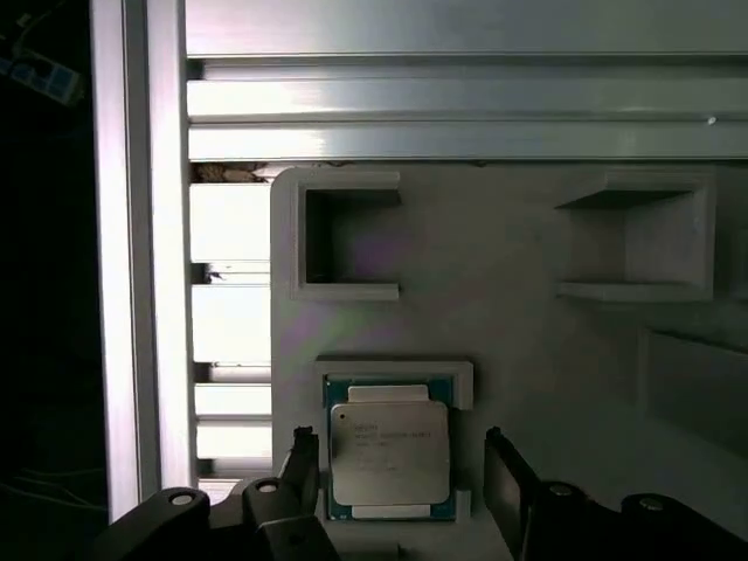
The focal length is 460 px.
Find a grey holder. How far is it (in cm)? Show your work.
Pixel: (643, 224)
Edge pixels: (573, 235), (713, 235)
Span in the image = 713 - 573 = 140 px
Real span ≈ 4.6 cm
Distance = focal length * real span / span in the image = 460 * 4.6 / 140 = 15.1 cm
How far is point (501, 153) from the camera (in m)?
0.179
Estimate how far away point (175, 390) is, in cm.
18.7
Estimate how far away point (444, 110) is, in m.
0.179
